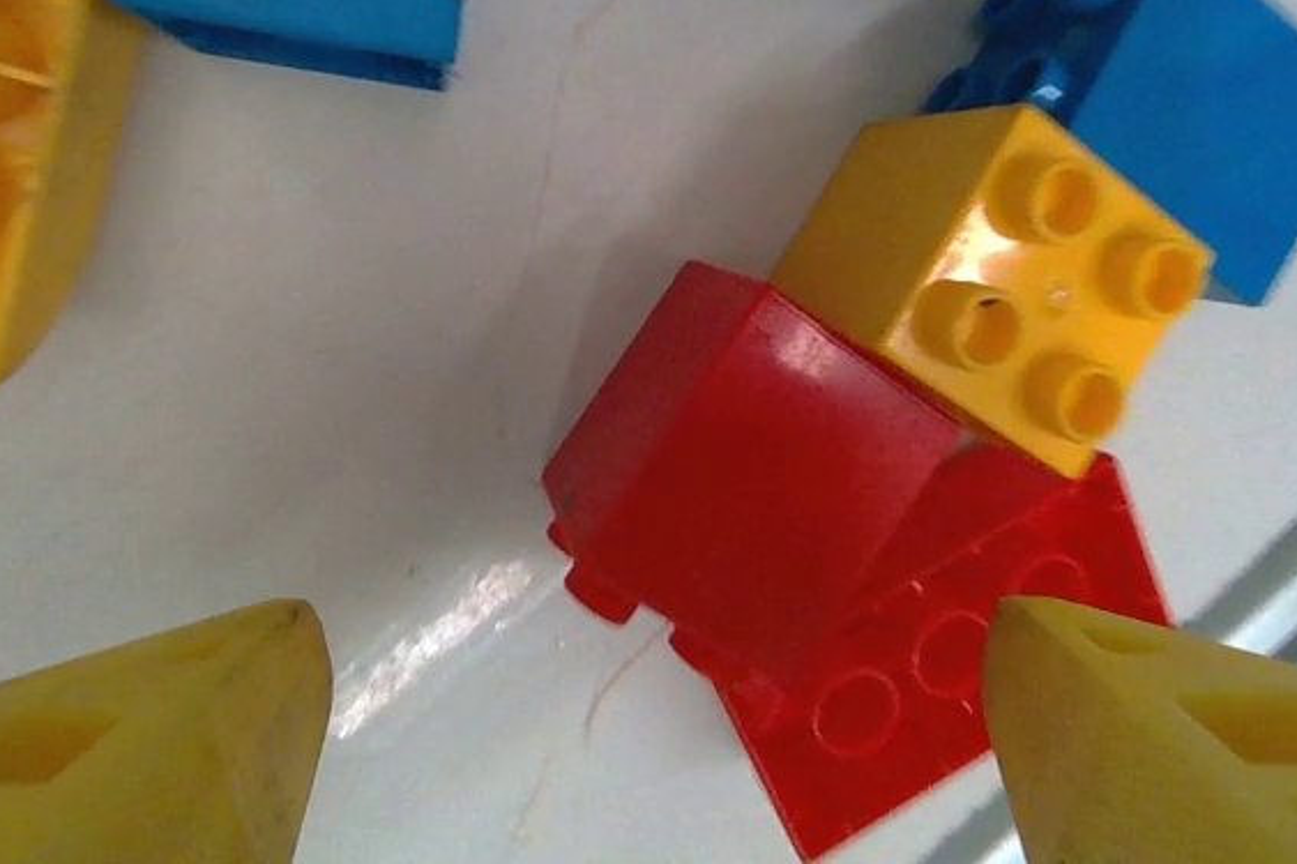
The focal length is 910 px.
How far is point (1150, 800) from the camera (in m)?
0.065
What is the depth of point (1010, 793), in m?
0.089
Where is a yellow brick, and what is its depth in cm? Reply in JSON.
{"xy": [973, 247], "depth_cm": 9.8}
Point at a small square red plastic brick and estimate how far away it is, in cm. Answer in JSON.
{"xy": [747, 459], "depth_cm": 10.3}
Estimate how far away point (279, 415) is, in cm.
12.0
